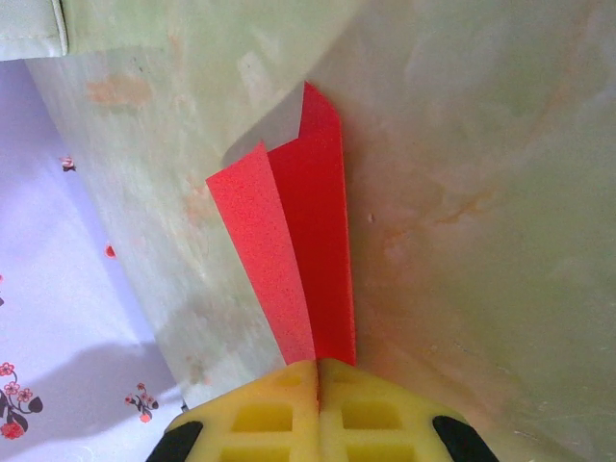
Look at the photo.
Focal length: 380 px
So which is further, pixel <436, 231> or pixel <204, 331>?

pixel <204, 331>

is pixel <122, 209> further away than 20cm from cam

yep

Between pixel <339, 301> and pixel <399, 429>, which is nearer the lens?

pixel <399, 429>

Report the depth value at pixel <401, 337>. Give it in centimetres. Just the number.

10.2

